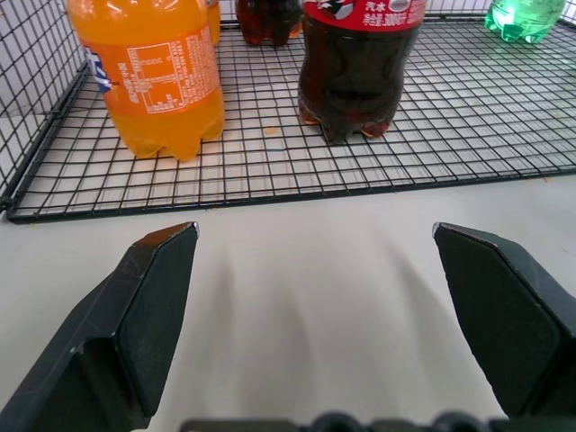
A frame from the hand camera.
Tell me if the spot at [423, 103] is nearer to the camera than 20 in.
Yes.

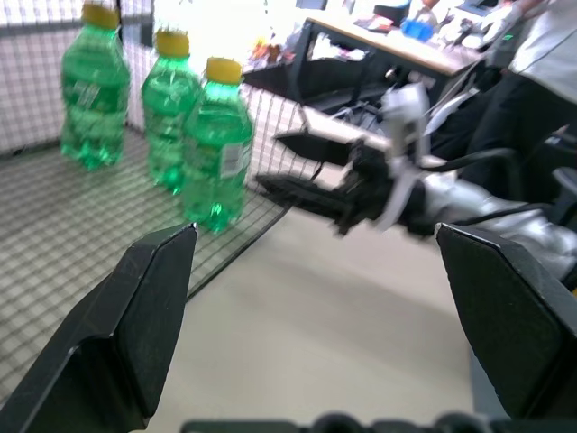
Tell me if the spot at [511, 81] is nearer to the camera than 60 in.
Yes.

